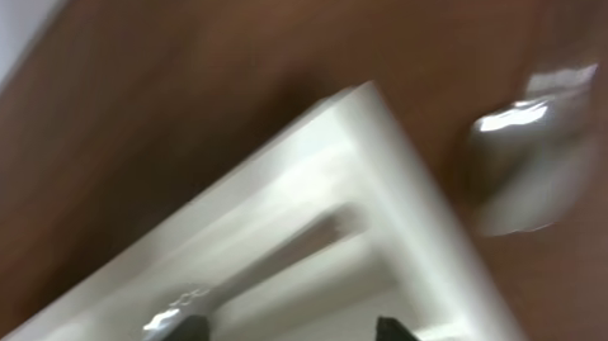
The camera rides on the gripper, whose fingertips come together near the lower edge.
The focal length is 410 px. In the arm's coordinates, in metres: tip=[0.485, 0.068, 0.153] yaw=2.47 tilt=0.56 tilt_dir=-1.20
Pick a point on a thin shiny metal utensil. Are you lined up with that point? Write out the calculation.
Thin shiny metal utensil: at (528, 161)
Where the gripper would land: (400, 229)
Error right in the image ≈ 0.050 m
Error up in the image ≈ 0.028 m
Image right, in the arm's axes = (cos(yaw), sin(yaw)) = (cos(2.47), sin(2.47)) = (-0.783, 0.622)
Image up, in the arm's axes = (-sin(yaw), cos(yaw)) = (-0.622, -0.783)
Move = error right × image right + error up × image up = 0.050 × (-0.783, 0.622) + 0.028 × (-0.622, -0.783) = (-0.057, 0.009) m
Target = tip + move = (0.485, 0.068) + (-0.057, 0.009) = (0.428, 0.077) m
Length of the move = √((-0.057)² + 0.009²) = 0.058 m
Lined up (within 0.02 m)? 0.058 ≥ 0.02, so no
